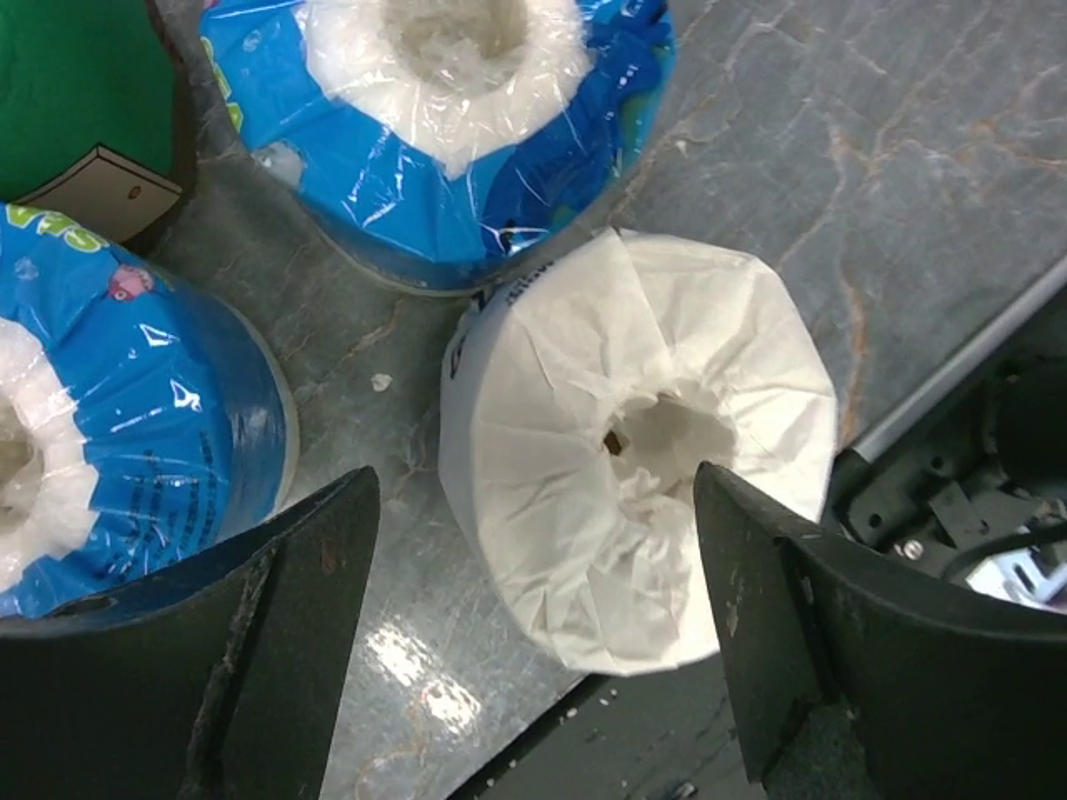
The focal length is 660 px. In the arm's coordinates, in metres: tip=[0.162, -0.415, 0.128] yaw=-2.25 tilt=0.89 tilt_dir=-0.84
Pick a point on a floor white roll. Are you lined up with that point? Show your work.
Floor white roll: pixel (566, 502)
Where the gripper would land if it went straight down: (531, 481)
Offset right in the image: about 0.008 m
Offset up in the image: about -0.005 m
Image right, in the arm's axes = (cos(yaw), sin(yaw)) = (cos(-2.25), sin(-2.25)) = (-0.628, -0.778)
Image up, in the arm's axes = (-sin(yaw), cos(yaw)) = (0.778, -0.628)
Move = offset right * image right + offset up * image up = 0.008 * (-0.628, -0.778) + (-0.005) * (0.778, -0.628) = (-0.009, -0.003) m
New position = tip + move = (0.162, -0.415) + (-0.009, -0.003) = (0.153, -0.418) m
Distance to move = sqrt((-0.009)^2 + (-0.003)^2) = 0.009 m
Lined up (within 0.02 m)? 0.009 < 0.02, so yes
